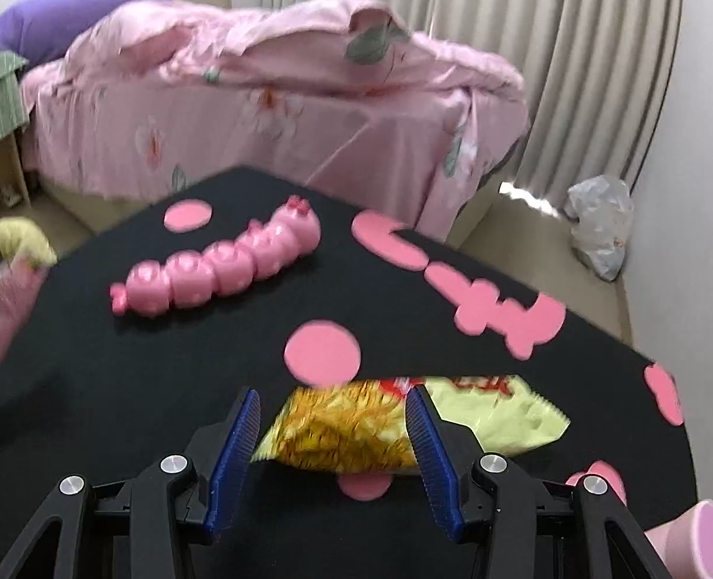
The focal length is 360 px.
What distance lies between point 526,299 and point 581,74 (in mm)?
1926

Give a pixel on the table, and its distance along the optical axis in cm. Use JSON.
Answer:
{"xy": [98, 380], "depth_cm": 14.2}

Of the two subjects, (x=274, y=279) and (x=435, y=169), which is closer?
(x=274, y=279)

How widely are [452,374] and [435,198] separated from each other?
0.307 meters

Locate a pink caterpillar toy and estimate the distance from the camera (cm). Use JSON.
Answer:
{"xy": [227, 264], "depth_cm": 19.7}

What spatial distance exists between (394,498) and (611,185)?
68.69 inches

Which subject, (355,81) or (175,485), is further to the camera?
(355,81)

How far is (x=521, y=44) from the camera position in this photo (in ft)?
4.867

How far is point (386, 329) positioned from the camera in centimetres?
21.9

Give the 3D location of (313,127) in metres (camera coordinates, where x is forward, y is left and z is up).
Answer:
(0.393, 0.048, 0.192)

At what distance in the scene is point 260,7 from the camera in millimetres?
2060

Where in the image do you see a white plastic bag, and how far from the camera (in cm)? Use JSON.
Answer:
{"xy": [599, 223], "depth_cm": 129.7}

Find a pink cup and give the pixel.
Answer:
[692,543]

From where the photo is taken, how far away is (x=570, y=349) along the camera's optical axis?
25.3 cm

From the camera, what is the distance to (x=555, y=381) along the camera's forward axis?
22.1cm

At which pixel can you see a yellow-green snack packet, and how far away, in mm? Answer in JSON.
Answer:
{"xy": [482, 415], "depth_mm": 152}

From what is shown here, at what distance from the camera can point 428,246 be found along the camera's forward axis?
1.012 ft

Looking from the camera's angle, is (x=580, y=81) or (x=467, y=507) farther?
(x=580, y=81)

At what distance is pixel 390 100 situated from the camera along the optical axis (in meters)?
0.378

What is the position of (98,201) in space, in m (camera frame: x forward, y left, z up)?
(0.827, 0.740, 0.265)

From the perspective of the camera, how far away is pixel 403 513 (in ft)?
0.441

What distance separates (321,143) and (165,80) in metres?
0.327
